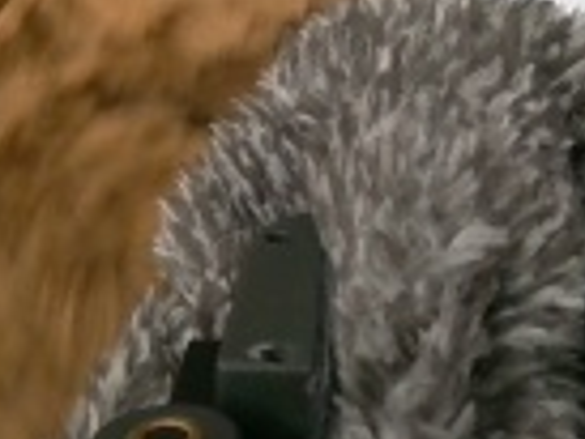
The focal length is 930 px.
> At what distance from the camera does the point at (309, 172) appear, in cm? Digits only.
10.6
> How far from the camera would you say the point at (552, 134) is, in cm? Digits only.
10.1
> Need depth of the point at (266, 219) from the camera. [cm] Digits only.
10.5
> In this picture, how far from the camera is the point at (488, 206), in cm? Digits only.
9.1
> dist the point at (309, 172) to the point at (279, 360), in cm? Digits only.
3.4
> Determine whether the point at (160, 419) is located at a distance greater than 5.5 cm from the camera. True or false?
True
